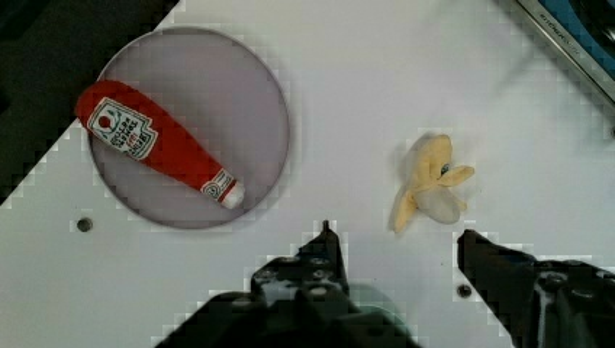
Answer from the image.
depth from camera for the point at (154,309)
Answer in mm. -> 560
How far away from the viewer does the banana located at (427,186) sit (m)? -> 0.565
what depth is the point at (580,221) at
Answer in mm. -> 578
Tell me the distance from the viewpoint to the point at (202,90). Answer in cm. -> 56.5
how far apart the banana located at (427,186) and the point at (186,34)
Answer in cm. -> 35.8
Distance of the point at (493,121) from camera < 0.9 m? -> Yes
